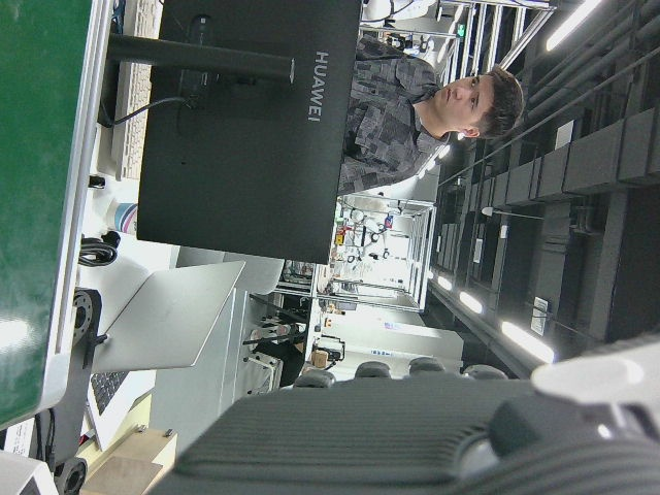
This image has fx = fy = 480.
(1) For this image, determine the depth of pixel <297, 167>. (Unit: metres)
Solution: I'd say 0.738 metres.
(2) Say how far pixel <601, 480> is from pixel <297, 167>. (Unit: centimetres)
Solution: About 69.8 centimetres, straight-line.
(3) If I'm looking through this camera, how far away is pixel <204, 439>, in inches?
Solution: Looks like 3.7 inches.
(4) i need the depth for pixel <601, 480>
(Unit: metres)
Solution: Depth: 0.064 metres.
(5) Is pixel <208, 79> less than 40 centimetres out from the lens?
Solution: no
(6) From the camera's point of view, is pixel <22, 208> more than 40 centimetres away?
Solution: no
